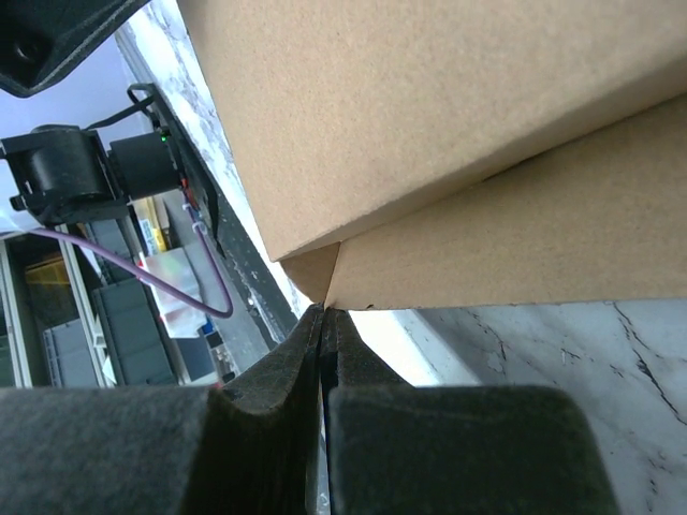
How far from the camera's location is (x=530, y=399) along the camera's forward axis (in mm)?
34

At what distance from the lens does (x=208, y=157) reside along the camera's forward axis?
0.354 metres

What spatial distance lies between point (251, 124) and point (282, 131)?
0.022 meters

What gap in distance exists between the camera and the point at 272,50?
0.320 feet

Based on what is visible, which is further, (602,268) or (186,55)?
(186,55)

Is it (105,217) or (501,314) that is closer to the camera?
(501,314)

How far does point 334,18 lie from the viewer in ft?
0.244

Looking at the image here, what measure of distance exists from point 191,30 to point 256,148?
2.16 inches

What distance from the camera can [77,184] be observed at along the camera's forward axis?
1.219 feet

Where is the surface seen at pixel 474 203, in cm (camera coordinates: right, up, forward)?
(2.7, 1.2, 9.0)

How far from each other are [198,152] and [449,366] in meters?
0.332

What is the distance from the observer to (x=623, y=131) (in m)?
0.062

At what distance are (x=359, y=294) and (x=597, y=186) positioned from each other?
0.076 metres

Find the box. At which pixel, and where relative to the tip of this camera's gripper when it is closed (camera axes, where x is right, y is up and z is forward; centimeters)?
[430,108], offset (1.9, 4.0, -8.9)

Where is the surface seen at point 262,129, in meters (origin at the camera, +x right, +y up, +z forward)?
(-0.023, 0.036, 0.117)

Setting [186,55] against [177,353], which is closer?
[186,55]

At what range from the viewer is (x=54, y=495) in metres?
0.029

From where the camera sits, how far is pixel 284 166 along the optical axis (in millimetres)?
111
